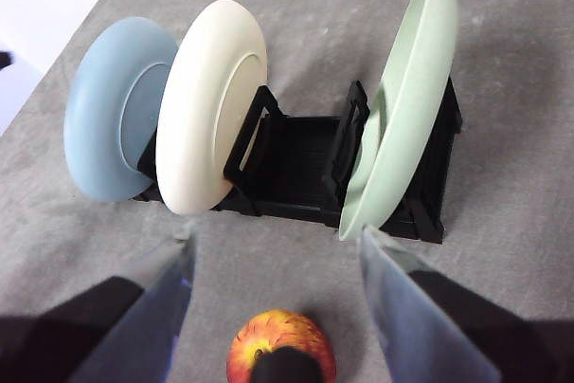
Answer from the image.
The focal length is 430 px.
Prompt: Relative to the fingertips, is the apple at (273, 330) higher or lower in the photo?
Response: The apple at (273, 330) is lower in the photo.

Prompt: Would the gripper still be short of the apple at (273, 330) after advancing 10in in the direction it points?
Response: No

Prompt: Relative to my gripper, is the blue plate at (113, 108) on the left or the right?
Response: Left, I think.

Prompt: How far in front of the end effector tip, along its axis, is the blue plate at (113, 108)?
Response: Approx. 26.6cm.

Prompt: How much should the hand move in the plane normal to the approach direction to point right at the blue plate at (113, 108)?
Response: The gripper should go 15.2cm to the left and 3.1cm down.

